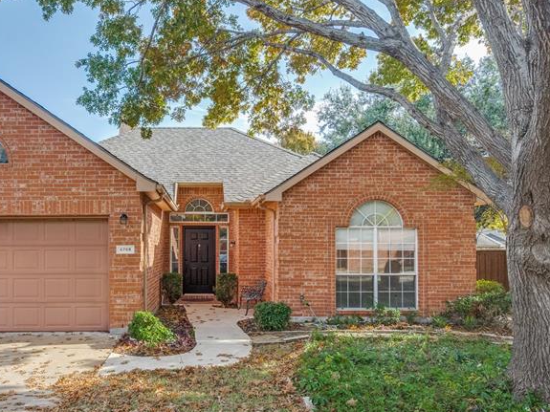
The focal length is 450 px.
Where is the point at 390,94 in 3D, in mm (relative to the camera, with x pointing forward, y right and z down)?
(6882, 1638, -1628)

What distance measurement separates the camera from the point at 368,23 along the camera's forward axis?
647 centimetres

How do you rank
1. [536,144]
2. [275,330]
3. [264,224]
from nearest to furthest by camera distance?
[536,144] → [275,330] → [264,224]

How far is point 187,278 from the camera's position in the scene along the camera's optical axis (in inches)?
595

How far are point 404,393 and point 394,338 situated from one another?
3470 millimetres

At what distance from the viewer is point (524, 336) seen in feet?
18.3

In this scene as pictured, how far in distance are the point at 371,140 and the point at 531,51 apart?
6806 millimetres

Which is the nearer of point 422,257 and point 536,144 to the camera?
point 536,144

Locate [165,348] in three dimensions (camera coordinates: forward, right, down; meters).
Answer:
(8.42, -2.15, 2.75)

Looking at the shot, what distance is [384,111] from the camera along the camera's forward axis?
3090 centimetres

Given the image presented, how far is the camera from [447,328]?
10924 millimetres

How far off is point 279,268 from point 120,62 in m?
6.14

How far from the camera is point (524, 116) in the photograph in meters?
5.28

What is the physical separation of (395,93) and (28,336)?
8655mm

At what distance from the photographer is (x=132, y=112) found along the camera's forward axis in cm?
858

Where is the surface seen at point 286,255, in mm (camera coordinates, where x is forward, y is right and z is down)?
(11426, 228, 1259)

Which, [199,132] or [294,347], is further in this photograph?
[199,132]

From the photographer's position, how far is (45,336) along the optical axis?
30.1 ft

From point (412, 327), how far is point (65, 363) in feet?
25.3

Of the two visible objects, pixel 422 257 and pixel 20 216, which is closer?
pixel 20 216

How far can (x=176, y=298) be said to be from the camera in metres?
14.0

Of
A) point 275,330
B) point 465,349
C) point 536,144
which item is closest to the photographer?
point 536,144

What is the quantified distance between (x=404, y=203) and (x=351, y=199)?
1316 mm
